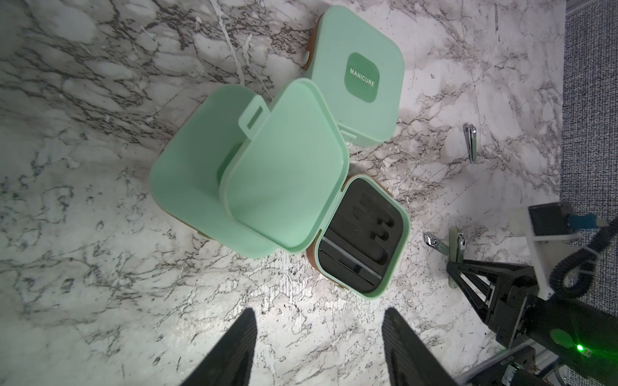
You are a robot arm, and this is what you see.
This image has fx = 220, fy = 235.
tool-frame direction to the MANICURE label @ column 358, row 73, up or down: Up
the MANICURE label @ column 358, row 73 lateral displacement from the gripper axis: Right by 4 cm
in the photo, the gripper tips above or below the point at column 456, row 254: Below
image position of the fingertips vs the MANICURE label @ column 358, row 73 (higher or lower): Lower
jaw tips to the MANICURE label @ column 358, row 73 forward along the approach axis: 18 cm
